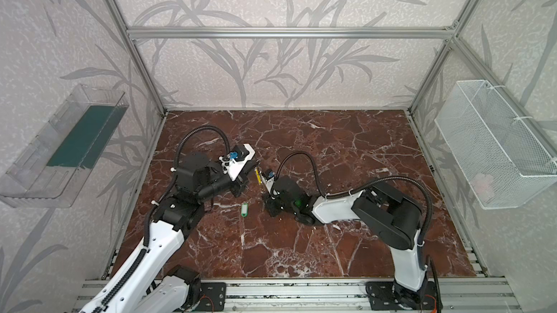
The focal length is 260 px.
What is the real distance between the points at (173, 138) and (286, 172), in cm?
51.5
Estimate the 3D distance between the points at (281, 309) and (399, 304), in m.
0.328
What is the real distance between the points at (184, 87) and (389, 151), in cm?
92.7
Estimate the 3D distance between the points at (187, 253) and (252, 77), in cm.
72.0
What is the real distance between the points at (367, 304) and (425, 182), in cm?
49.8
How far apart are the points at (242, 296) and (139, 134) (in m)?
0.746
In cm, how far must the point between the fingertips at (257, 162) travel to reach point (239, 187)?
11.0
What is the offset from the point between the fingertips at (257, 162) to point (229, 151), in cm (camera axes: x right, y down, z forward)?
-5.4, -4.1, -13.1
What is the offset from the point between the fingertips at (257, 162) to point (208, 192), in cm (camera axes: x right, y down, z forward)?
-10.5, 5.6, -11.7
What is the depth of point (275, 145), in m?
1.105
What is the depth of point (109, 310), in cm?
40.5
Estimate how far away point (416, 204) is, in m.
0.536
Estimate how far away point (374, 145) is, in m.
1.114
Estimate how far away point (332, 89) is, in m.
1.206
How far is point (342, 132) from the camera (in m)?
1.166
